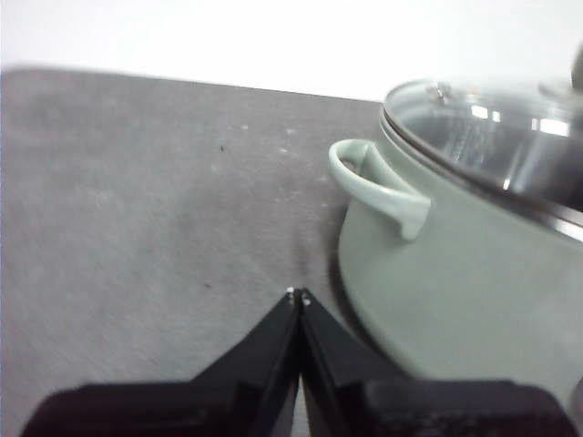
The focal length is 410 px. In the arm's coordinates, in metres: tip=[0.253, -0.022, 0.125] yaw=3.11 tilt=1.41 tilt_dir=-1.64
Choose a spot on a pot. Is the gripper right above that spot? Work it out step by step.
Pot: pixel (460, 249)
Going straight down, the gripper lands: below the picture
Gap right in the picture ≈ 0.079 m
Gap up in the picture ≈ 0.062 m
Picture right, in the arm's axes = (cos(yaw), sin(yaw)) = (cos(3.11), sin(3.11)) = (-1.000, 0.032)
Picture up, in the arm's axes = (-sin(yaw), cos(yaw)) = (-0.032, -1.000)
Move = gap right × picture right + gap up × picture up = 0.079 × (-1.000, 0.032) + 0.062 × (-0.032, -1.000) = (-0.081, -0.059) m
Target = tip + move = (0.253, -0.022) + (-0.081, -0.059) = (0.172, -0.081) m
Length of the move = √((-0.081)² + (-0.059)²) = 0.100 m
Lined up (within 0.02 m)? 0.100 ≥ 0.02, so no
